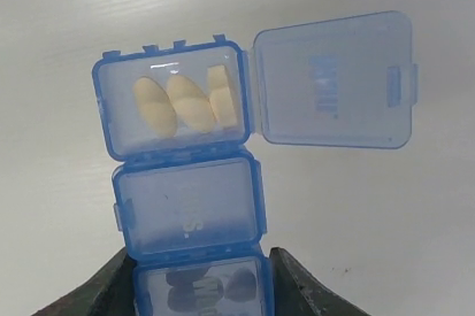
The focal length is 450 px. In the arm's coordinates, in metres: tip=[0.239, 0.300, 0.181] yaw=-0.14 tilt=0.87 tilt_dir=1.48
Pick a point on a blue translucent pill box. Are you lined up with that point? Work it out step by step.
Blue translucent pill box: pixel (328, 84)
Spot straight below the gripper: (208, 259)
Offset right in the picture ≈ 0.033 m
Offset up in the picture ≈ 0.052 m
Picture right, in the arm's axes = (cos(yaw), sin(yaw)) = (cos(-0.14), sin(-0.14)) = (0.990, -0.140)
Picture up, in the arm's axes = (-sin(yaw), cos(yaw)) = (0.140, 0.990)
Move = offset right × picture right + offset up × picture up = 0.033 × (0.990, -0.140) + 0.052 × (0.140, 0.990) = (0.040, 0.047) m
New position = tip + move = (0.239, 0.300) + (0.040, 0.047) = (0.279, 0.347) m
Distance to move = √(0.040² + 0.047²) = 0.062 m
Lined up (within 0.02 m)? 0.062 ≥ 0.02, so no
